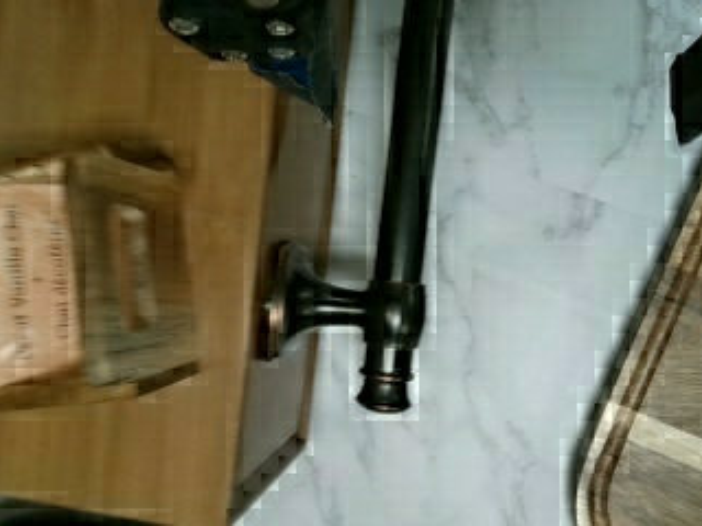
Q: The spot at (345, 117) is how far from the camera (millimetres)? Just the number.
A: 362
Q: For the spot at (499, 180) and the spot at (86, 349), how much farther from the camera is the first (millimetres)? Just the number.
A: 161
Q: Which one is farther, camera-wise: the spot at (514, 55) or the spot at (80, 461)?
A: spot at (514, 55)
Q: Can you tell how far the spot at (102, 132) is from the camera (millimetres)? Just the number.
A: 257
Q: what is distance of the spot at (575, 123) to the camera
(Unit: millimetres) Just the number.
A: 347
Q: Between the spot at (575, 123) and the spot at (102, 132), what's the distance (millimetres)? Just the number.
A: 229
